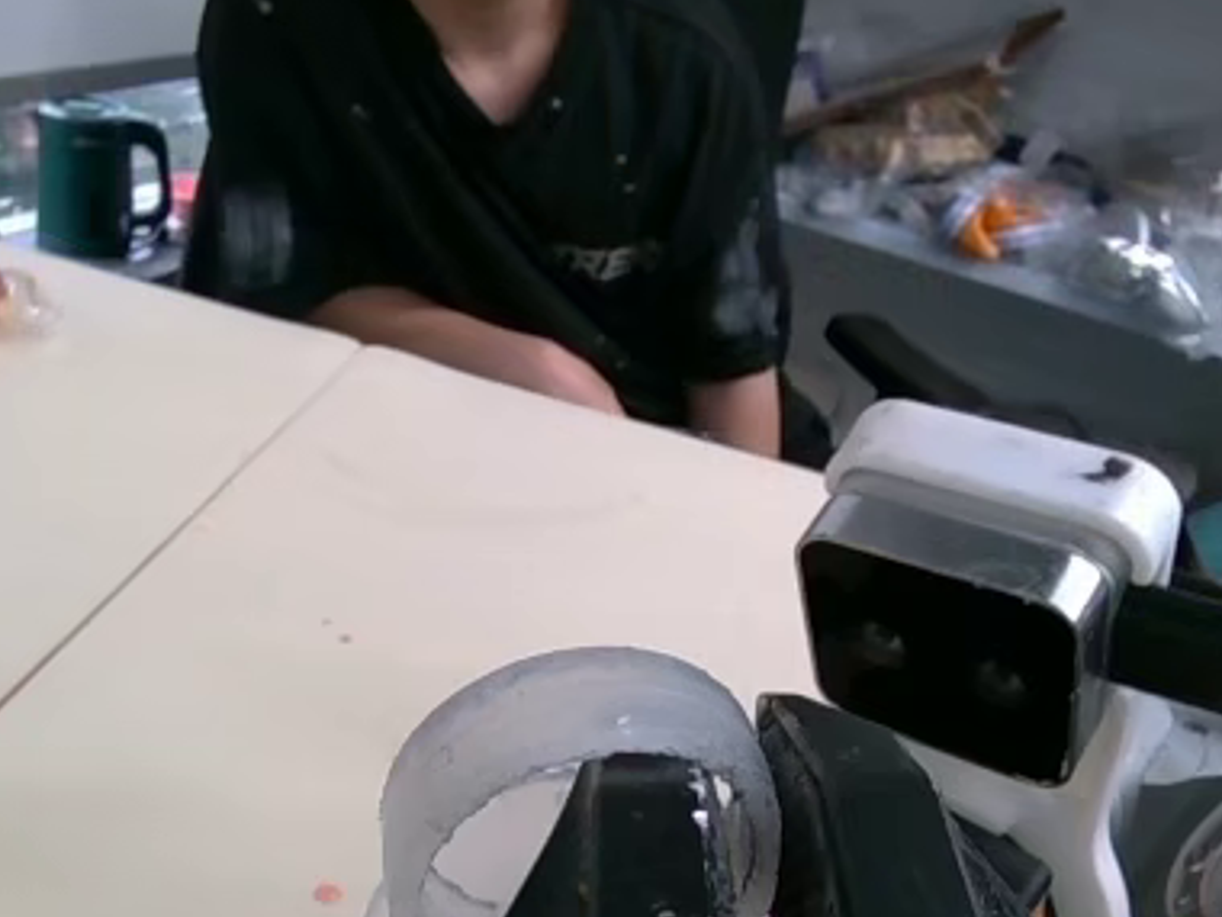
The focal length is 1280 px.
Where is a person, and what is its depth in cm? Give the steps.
Position in the image: (490, 130)
Edge pixels: (210, 133), (772, 171)
Size in pixels = √((772 - 210)² + (171 - 133)²) = 563 px
True size ≈ 40.5 cm
Depth = focal length · true size / size in pixels = 1280 · 40.5 / 563 = 92.1 cm
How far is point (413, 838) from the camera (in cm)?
10.5
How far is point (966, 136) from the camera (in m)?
1.404
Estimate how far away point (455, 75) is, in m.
0.875
